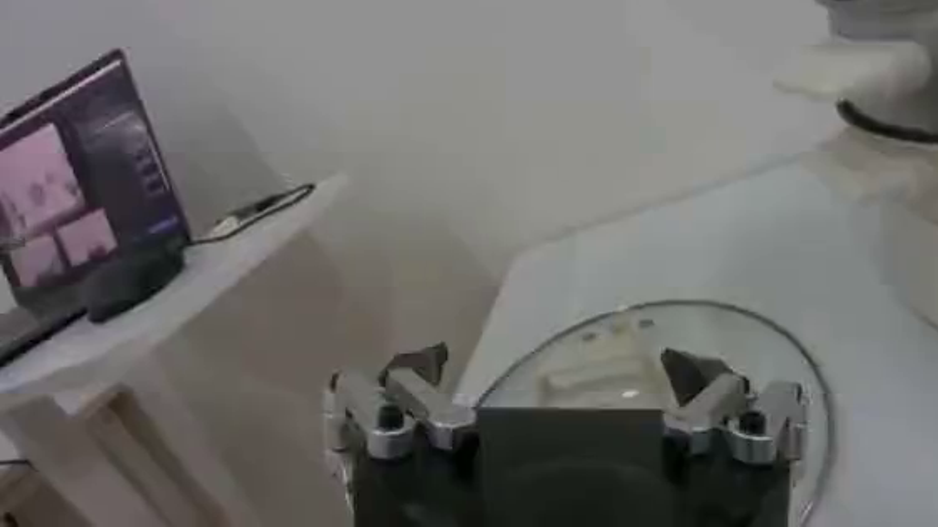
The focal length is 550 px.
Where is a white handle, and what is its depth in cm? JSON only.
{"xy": [863, 72], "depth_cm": 25.8}
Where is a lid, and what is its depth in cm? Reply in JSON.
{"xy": [596, 367], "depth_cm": 37.4}
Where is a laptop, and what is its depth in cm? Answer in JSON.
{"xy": [89, 204], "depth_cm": 72.0}
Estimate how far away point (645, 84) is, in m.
0.67
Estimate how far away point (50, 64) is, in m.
0.83
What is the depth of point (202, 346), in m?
1.02
